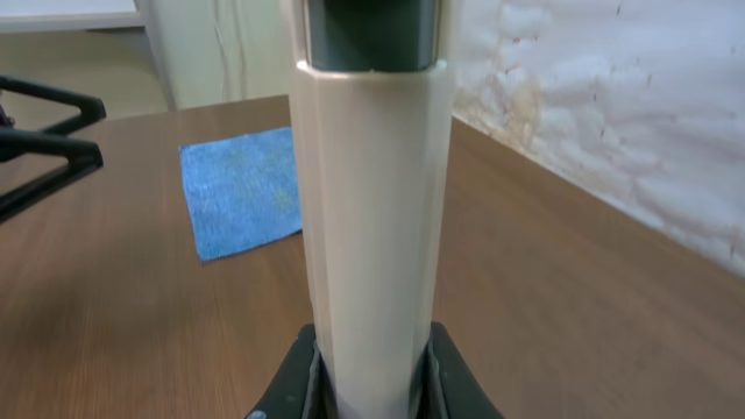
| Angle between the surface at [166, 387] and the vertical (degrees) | 90 degrees |
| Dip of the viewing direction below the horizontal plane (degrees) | 35 degrees |
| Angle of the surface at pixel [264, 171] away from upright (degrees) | 90 degrees |
